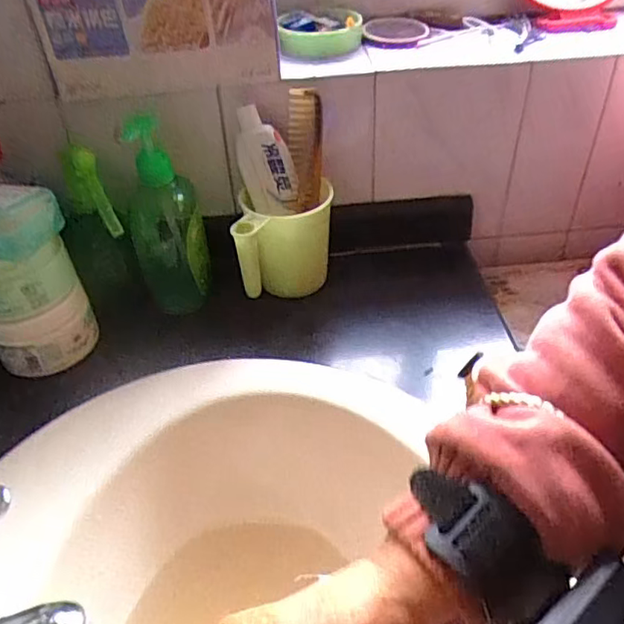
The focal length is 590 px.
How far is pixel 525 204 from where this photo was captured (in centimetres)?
64.9

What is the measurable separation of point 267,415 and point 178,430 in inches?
2.90

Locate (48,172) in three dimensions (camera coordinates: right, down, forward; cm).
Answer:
(-26.0, -13.8, 58.3)

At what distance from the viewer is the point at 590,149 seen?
24.33 inches

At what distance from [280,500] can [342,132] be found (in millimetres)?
345

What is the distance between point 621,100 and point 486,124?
140 mm

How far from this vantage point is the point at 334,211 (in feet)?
2.04

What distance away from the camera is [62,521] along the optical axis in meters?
0.43

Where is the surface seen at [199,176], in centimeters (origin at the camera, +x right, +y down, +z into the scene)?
(-11.2, -13.5, 58.6)

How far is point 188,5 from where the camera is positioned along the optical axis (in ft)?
1.58

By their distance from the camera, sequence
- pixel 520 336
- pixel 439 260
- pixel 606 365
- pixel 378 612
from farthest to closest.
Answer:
1. pixel 439 260
2. pixel 520 336
3. pixel 606 365
4. pixel 378 612

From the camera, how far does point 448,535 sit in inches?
9.37

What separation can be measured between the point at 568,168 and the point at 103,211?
18.61 inches

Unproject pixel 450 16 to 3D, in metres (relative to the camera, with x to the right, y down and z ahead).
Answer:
(0.153, -0.325, 0.651)

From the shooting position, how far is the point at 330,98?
54.5 cm

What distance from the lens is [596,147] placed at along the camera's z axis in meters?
0.62

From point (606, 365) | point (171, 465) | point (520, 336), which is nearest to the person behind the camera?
point (606, 365)

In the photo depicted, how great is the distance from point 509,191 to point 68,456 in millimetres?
505

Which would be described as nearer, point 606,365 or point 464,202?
point 606,365

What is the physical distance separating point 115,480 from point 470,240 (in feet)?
1.47

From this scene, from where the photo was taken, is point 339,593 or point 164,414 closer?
point 339,593

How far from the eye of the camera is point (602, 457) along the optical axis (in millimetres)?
249

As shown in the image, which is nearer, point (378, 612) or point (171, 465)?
point (378, 612)
